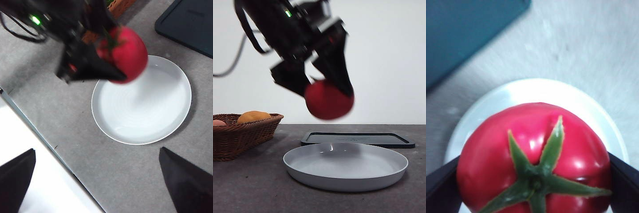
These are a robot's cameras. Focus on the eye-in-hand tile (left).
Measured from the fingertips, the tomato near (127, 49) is 18 cm away.
